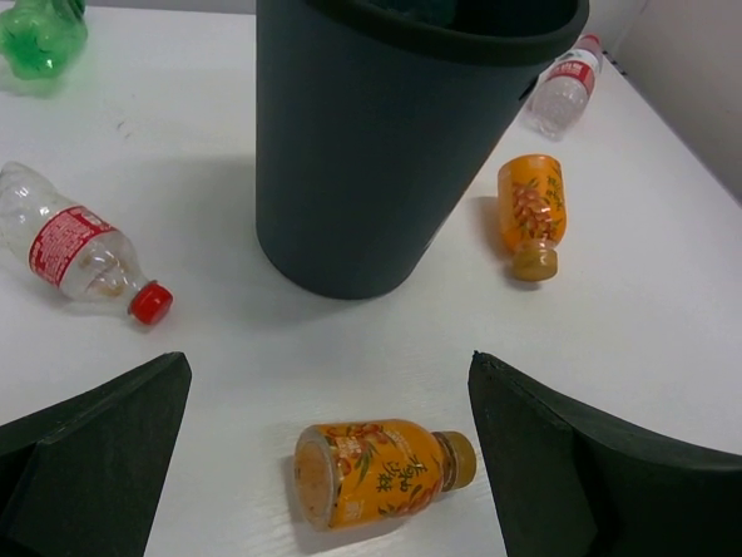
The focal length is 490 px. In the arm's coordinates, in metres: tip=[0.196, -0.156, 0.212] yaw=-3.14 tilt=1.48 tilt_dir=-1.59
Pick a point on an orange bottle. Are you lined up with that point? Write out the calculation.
Orange bottle: pixel (379, 471)
Spot straight below the gripper: (263, 513)
Offset right in the image ≈ 0.061 m
Offset up in the image ≈ 0.014 m
Image right, in the arm's axes = (cos(yaw), sin(yaw)) = (cos(-3.14), sin(-3.14)) = (-1.000, -0.002)
Image up, in the arm's axes = (-sin(yaw), cos(yaw)) = (0.002, -1.000)
Move = offset right × image right + offset up × image up = 0.061 × (-1.000, -0.002) + 0.014 × (0.002, -1.000) = (-0.061, -0.014) m
Goal = tip + move = (0.196, -0.156) + (-0.061, -0.014) = (0.135, -0.170) m
Distance to move = √((-0.061)² + (-0.014)²) = 0.063 m
Lined up (within 0.02 m)? 0.063 ≥ 0.02, so no
